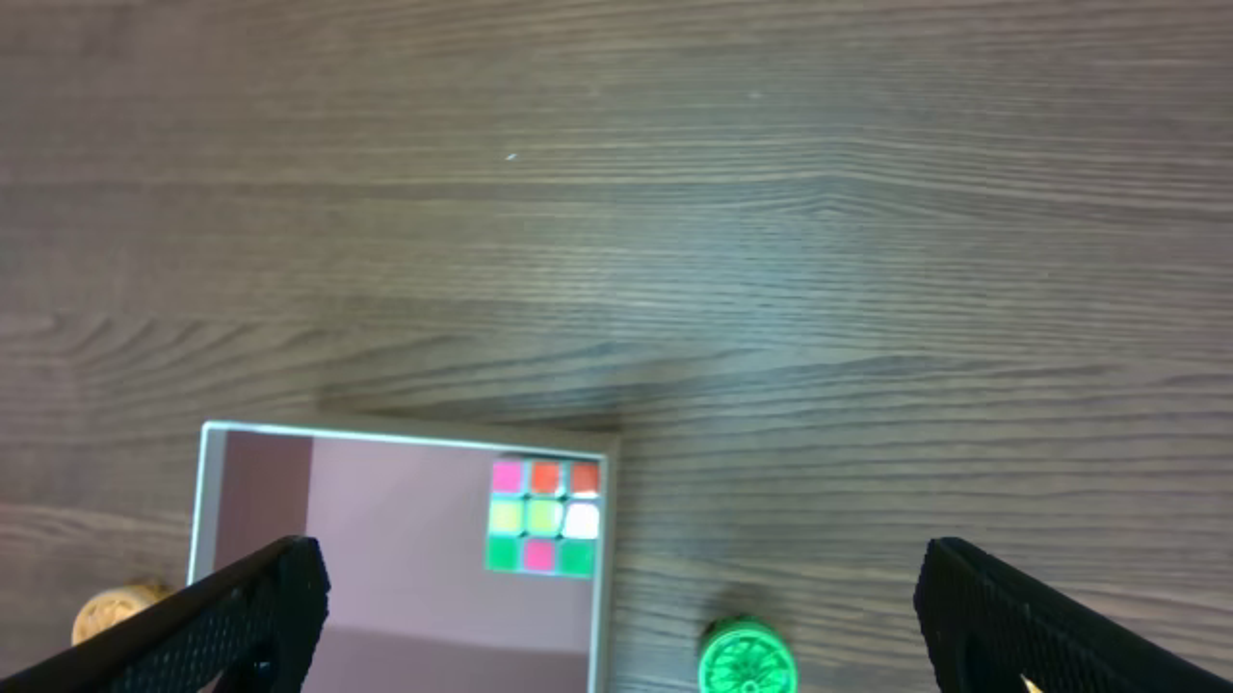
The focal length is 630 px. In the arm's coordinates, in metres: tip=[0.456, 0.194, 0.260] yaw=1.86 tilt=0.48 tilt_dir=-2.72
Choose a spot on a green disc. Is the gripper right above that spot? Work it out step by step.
Green disc: at (746, 665)
Spot straight below the gripper: (645, 429)
Offset right in the image ≈ 0.054 m
Offset up in the image ≈ -0.120 m
Image right, in the arm's axes = (cos(yaw), sin(yaw)) = (cos(1.86), sin(1.86)) = (-0.285, 0.958)
Image up, in the arm's axes = (-sin(yaw), cos(yaw)) = (-0.958, -0.285)
Move = offset right · image right + offset up · image up = 0.054 · (-0.285, 0.958) + (-0.120) · (-0.958, -0.285) = (0.100, 0.086) m
Target = tip + move = (0.456, 0.194) + (0.100, 0.086) = (0.556, 0.280) m
Length of the move = √(0.100² + 0.086²) = 0.132 m
Lined up (within 0.02 m)? 0.132 ≥ 0.02, so no
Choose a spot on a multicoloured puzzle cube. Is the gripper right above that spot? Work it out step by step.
Multicoloured puzzle cube: at (546, 489)
Spot straight below the gripper: (645, 429)
Offset right in the image ≈ -0.047 m
Offset up in the image ≈ -0.026 m
Image right, in the arm's axes = (cos(yaw), sin(yaw)) = (cos(1.86), sin(1.86)) = (-0.285, 0.958)
Image up, in the arm's axes = (-sin(yaw), cos(yaw)) = (-0.958, -0.285)
Move = offset right · image right + offset up · image up = -0.047 · (-0.285, 0.958) + (-0.026) · (-0.958, -0.285) = (0.038, -0.038) m
Target = tip + move = (0.456, 0.194) + (0.038, -0.038) = (0.494, 0.156) m
Length of the move = √(0.038² + (-0.038)²) = 0.054 m
Lined up (within 0.02 m)? 0.054 ≥ 0.02, so no
